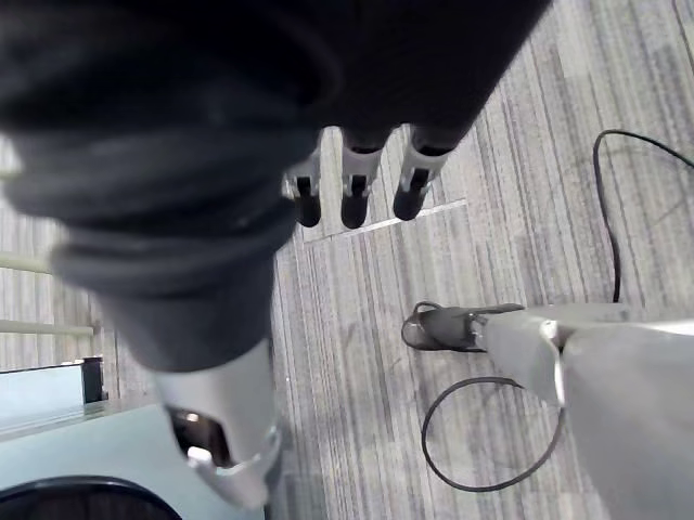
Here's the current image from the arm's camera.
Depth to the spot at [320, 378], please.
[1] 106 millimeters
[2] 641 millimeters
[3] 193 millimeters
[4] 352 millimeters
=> 2
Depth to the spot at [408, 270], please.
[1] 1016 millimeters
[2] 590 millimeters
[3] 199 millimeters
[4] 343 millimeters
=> 2
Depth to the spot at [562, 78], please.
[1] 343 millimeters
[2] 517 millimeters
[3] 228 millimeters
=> 2
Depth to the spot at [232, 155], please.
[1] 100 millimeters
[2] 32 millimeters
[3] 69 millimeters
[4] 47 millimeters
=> 4
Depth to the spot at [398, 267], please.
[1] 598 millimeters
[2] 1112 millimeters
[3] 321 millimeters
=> 1
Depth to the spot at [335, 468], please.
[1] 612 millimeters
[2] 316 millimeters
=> 1
